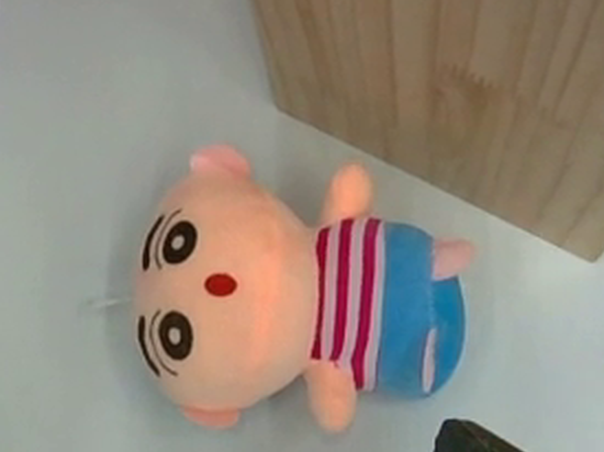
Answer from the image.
the table doll seen at column 275, row 301 range from camera:
40.1 centimetres.
real distance the spot at column 424, row 433 to the table doll seen at column 275, row 301:
12.1 centimetres.
the spot at column 512, row 391–the spot at column 328, row 306 distance:
11.8 centimetres.
measured depth of the spot at column 172, row 439:
46.7 centimetres.
camera depth of the spot at column 260, row 407:
46.9 centimetres.
